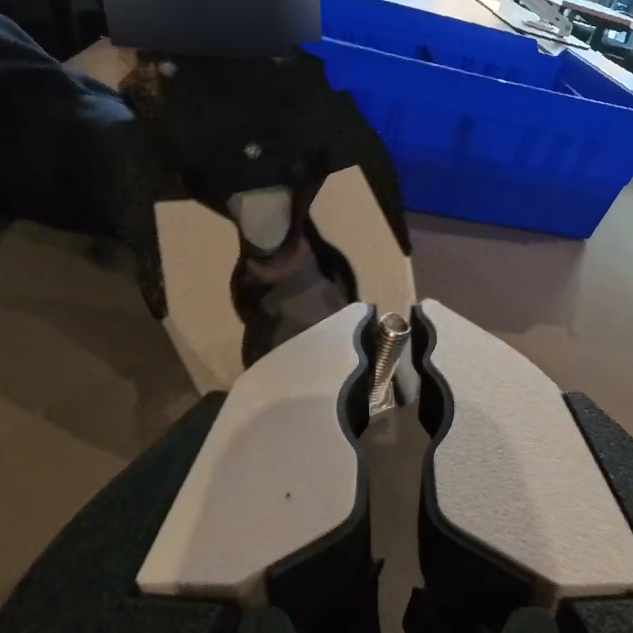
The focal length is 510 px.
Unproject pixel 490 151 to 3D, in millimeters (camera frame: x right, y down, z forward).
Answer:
(123, -112, 341)

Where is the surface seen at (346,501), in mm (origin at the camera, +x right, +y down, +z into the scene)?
(5, 27, 71)

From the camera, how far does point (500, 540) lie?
0.062 meters

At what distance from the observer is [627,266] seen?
365 mm

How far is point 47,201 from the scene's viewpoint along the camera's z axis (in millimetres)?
299

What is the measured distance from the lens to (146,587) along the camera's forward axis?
0.064 metres

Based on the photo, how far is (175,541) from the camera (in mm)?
69

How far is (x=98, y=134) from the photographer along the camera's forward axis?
0.931 feet

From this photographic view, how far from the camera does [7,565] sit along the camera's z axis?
0.161 meters

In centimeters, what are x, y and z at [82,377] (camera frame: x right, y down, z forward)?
(-9.0, 2.6, 22.2)

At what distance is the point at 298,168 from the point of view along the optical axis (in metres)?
0.200

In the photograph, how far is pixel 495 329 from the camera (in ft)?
0.919
